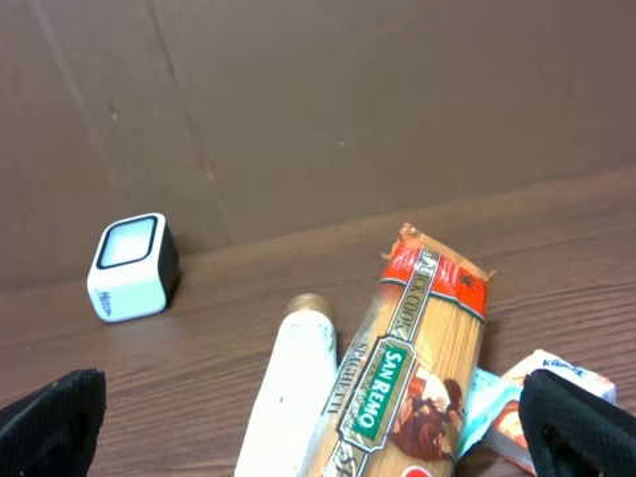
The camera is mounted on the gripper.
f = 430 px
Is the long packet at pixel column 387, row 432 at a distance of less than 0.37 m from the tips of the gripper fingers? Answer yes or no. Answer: Yes
